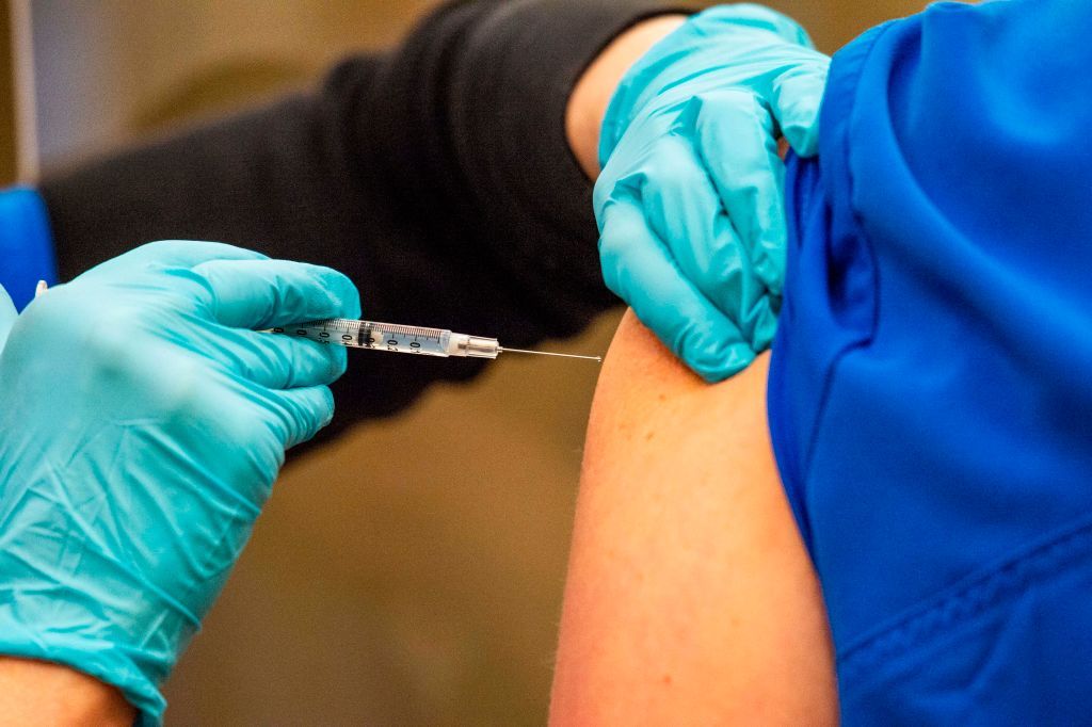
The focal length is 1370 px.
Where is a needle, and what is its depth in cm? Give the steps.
Location: (551, 354)
Opposite edges: (498, 349), (601, 359)
Span in the image = √((601 − 498)² + (359 − 349)²) = 103 px
Real span ≈ 2.5 cm
Distance = focal length × real span / span in the image = 1370 × 2.5 / 103 = 33.3 cm
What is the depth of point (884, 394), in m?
0.228
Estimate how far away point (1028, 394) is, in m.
0.221
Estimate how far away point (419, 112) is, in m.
0.420
